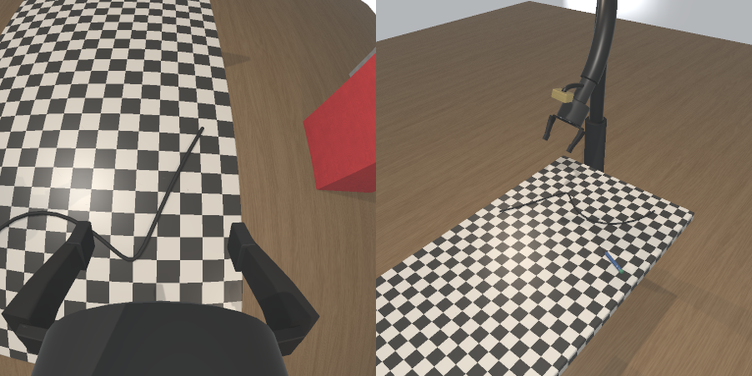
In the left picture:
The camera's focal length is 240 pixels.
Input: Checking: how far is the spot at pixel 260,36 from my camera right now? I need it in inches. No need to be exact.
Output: 64 in.
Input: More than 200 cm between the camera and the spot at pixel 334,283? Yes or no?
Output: No.
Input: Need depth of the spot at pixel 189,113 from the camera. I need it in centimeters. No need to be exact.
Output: 38 cm.
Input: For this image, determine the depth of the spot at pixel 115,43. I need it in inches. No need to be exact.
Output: 16 in.
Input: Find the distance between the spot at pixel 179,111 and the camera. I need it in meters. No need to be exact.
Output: 0.38 m.
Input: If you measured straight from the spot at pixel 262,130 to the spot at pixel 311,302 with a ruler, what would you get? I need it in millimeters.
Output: 1025 mm.
